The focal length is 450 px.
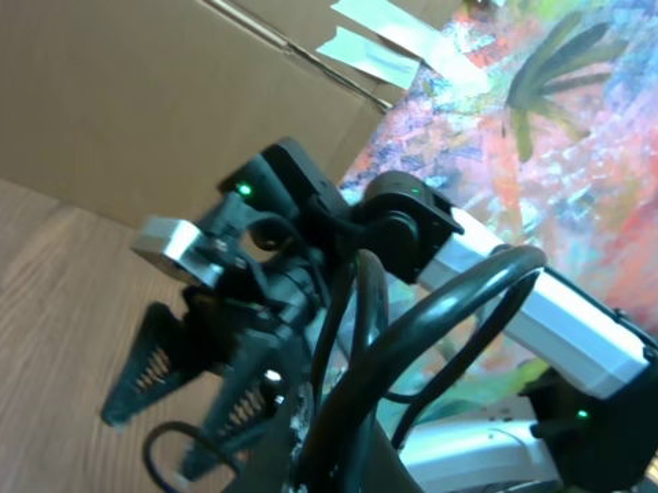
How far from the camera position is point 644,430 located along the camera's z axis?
1.084ft

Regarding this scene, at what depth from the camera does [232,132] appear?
79.0 cm

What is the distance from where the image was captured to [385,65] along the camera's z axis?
0.770 meters

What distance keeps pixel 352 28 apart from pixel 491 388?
106.6 cm

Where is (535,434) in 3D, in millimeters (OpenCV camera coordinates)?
(171, 156, 365)

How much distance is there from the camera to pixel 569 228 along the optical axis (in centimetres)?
107.0

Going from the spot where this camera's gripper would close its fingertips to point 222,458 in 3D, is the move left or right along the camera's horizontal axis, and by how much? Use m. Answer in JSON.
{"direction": "left", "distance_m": 0.058}

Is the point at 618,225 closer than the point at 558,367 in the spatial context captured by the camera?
No

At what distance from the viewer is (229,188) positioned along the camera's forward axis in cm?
32.9

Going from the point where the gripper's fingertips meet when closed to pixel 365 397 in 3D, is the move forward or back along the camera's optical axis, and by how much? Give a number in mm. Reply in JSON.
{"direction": "back", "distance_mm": 27}

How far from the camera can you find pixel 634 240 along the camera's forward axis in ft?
3.704

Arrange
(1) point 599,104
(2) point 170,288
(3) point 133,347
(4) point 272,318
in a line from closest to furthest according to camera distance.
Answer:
(4) point 272,318
(3) point 133,347
(2) point 170,288
(1) point 599,104

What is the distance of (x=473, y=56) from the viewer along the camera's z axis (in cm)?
79.5

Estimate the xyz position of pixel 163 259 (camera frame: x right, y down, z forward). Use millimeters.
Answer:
(-94, 7, 255)

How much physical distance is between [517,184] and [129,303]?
812 mm

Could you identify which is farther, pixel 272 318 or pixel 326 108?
pixel 326 108

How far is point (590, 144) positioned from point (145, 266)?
93.7cm

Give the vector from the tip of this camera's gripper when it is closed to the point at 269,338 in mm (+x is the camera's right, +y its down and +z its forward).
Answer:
(-34, 19, 160)

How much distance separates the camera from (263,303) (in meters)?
0.283

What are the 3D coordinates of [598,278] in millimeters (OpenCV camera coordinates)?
(726, 87, 1184)

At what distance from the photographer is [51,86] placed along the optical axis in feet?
2.300

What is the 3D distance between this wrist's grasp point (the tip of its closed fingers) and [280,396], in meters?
0.179

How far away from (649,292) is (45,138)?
1.506m

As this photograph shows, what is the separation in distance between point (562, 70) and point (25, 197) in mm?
1001

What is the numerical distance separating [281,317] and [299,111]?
0.590m

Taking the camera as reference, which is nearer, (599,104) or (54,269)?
(54,269)

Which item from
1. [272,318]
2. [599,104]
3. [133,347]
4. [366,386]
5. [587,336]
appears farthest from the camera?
[599,104]
